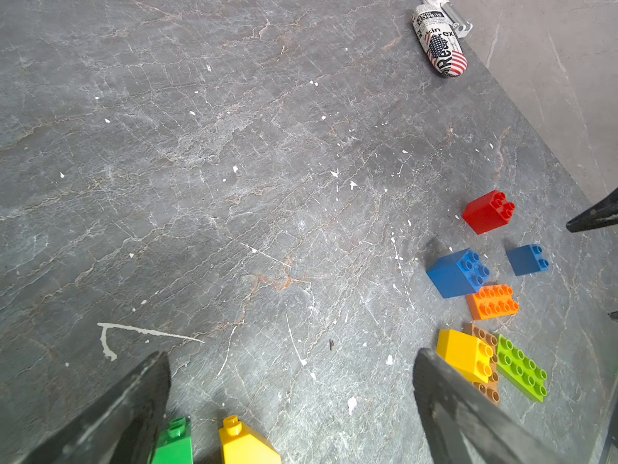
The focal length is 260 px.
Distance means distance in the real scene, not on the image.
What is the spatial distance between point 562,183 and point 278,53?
550 mm

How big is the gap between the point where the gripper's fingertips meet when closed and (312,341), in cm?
12.7

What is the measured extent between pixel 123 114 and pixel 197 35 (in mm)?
135

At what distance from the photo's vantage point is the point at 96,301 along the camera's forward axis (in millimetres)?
166

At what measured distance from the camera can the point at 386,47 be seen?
17.05 inches

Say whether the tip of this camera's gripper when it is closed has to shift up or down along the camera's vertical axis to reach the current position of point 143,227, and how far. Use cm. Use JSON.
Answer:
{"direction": "up", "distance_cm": 5.0}

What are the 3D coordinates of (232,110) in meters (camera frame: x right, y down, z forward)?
(-0.081, -0.119, 0.263)

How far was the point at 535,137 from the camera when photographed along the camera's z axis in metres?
0.535

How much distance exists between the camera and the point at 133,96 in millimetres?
224

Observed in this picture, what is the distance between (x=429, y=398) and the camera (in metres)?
0.092

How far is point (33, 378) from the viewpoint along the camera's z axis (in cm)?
14.2

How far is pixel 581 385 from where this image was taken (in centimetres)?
33.4

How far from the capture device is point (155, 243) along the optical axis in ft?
0.630

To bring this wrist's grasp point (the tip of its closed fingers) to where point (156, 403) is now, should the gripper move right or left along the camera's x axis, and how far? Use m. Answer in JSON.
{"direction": "left", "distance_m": 0.044}

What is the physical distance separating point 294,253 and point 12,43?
0.967ft

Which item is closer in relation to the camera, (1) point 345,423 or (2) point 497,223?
(1) point 345,423

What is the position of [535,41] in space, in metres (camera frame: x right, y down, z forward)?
(0.453, -0.358, 0.542)

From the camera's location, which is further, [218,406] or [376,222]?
[376,222]

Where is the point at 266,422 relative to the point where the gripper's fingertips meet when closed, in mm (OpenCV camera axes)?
(-24, 78, 88)

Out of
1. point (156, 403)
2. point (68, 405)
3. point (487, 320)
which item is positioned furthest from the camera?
point (487, 320)

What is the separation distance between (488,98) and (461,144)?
182 mm

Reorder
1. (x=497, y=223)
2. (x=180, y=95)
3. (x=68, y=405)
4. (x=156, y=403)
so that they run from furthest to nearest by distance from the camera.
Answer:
1. (x=497, y=223)
2. (x=180, y=95)
3. (x=68, y=405)
4. (x=156, y=403)

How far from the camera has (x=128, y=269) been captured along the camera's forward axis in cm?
17.9

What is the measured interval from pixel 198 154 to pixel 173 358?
0.158m

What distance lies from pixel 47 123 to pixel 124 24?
0.439ft

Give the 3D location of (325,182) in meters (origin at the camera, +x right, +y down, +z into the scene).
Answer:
(0.017, -0.051, 0.281)

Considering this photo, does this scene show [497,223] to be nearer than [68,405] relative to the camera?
No
